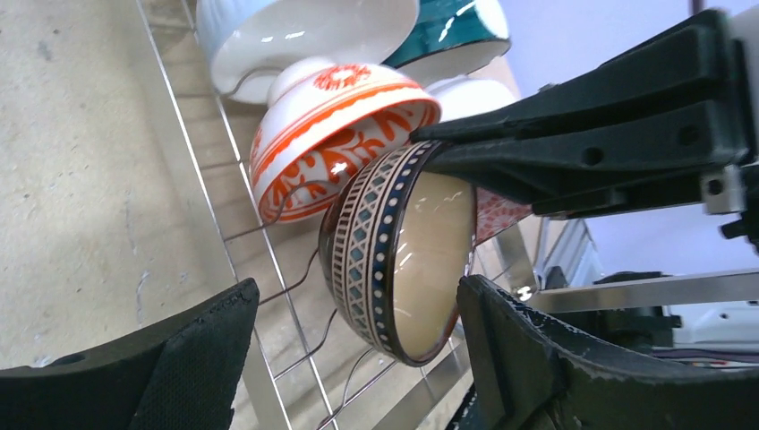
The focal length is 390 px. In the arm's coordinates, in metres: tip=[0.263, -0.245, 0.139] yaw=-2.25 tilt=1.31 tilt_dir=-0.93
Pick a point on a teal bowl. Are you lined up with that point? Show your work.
Teal bowl: at (456, 39)
Where the gripper would land if it went straight down: (226, 315)
Gap right in the image: about 0.055 m
Gap up in the image: about 0.155 m
Image right, in the arm's axes = (cos(yaw), sin(yaw)) = (cos(-2.25), sin(-2.25)) = (-0.628, -0.778)
Image up, in the arm's axes = (-sin(yaw), cos(yaw)) = (0.778, -0.628)
Move = gap right * image right + gap up * image up = 0.055 * (-0.628, -0.778) + 0.155 * (0.778, -0.628) = (0.086, -0.140) m
Goal = tip + move = (0.263, -0.245) + (0.086, -0.140) = (0.349, -0.385) m
Length of the move = sqrt(0.086^2 + (-0.140)^2) = 0.164 m
Lined up (within 0.02 m)? 0.164 >= 0.02, so no
